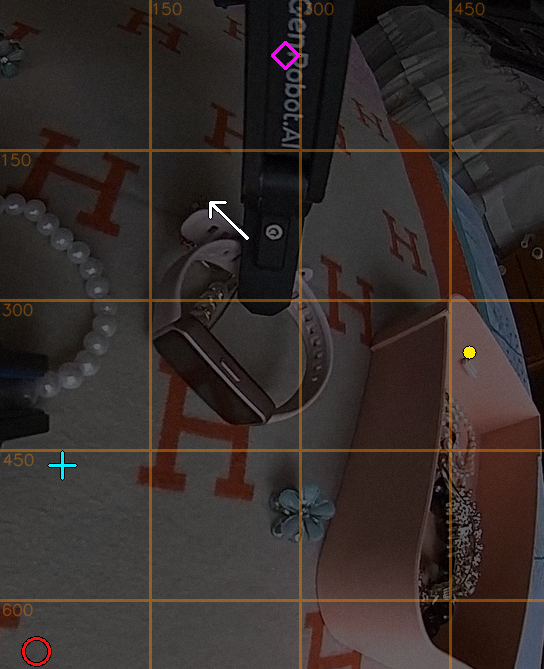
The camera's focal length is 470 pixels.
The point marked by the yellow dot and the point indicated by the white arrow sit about 17.1 cm from each other.
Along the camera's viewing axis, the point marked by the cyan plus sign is 11.7 cm out.
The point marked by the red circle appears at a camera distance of 8.9 cm.
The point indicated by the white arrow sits 20.1 cm from the camera.
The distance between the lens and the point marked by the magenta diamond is 7.4 cm.
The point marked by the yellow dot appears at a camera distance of 26.3 cm.
